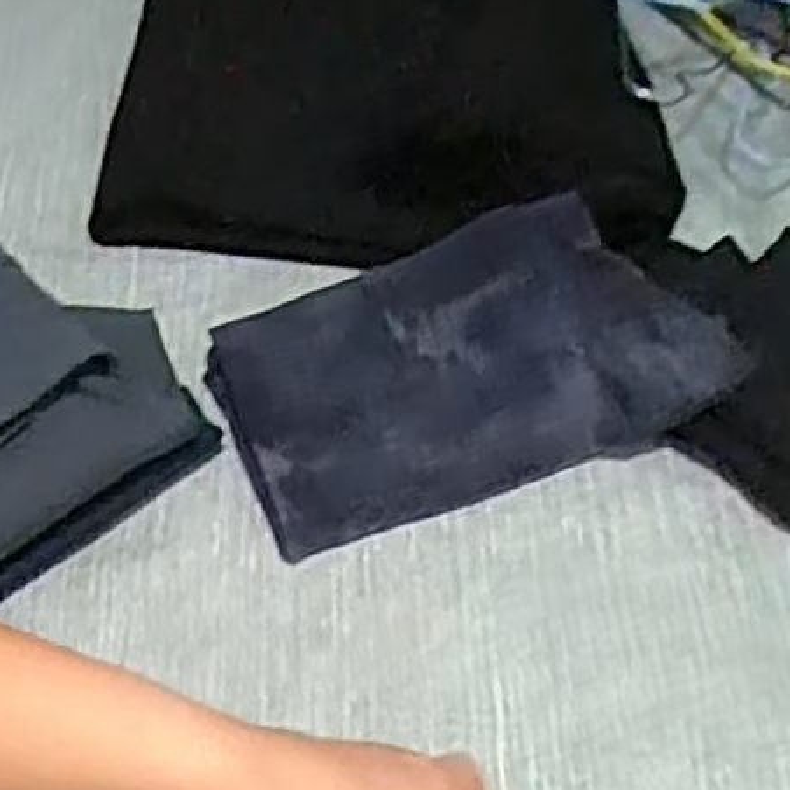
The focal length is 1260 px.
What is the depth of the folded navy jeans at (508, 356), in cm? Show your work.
Edges: (263, 514), (725, 324)
True size: about 23.7 cm
Size in the image = sqrt((725 - 263)^2 + (514 - 324)^2) = 500 px
Depth = focal length * true size / size in the image = 1260 * 23.7 / 500 = 59.7 cm
